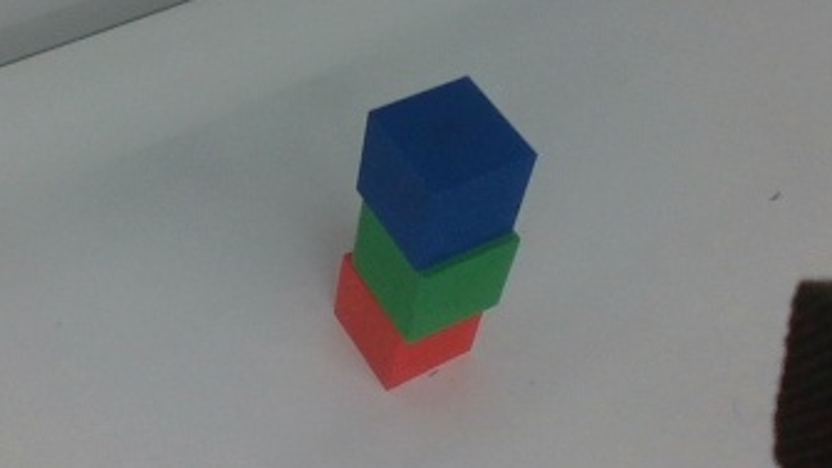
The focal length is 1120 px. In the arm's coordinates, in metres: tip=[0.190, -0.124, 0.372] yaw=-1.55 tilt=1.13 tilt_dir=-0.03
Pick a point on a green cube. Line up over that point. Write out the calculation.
Green cube: pixel (432, 298)
Where the gripper would land: below the image
Gap right in the image ≈ 0.079 m
Gap up in the image ≈ 0.204 m
Image right, in the arm's axes = (cos(yaw), sin(yaw)) = (cos(-1.55), sin(-1.55)) = (0.021, -1.000)
Image up, in the arm's axes = (-sin(yaw), cos(yaw)) = (1.000, 0.021)
Move = gap right · image right + gap up · image up = 0.079 · (0.021, -1.000) + 0.204 · (1.000, 0.021) = (0.206, -0.075) m
Target = tip + move = (0.190, -0.124) + (0.206, -0.075) = (0.396, -0.199) m
Length of the move = √(0.206² + (-0.075)²) = 0.219 m
Already lined up (within 0.02 m)? 0.219 ≥ 0.02, so no
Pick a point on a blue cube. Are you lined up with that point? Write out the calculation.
Blue cube: pixel (449, 159)
Where the gripper would land: below the image
Gap right in the image ≈ 0.078 m
Gap up in the image ≈ 0.225 m
Image right, in the arm's axes = (cos(yaw), sin(yaw)) = (cos(-1.55), sin(-1.55)) = (0.021, -1.000)
Image up, in the arm's axes = (-sin(yaw), cos(yaw)) = (1.000, 0.021)
Move = gap right · image right + gap up · image up = 0.078 · (0.021, -1.000) + 0.225 · (1.000, 0.021) = (0.227, -0.073) m
Target = tip + move = (0.190, -0.124) + (0.227, -0.073) = (0.417, -0.197) m
Length of the move = √(0.227² + (-0.073)²) = 0.238 m
Lined up (within 0.02 m)? 0.238 ≥ 0.02, so no
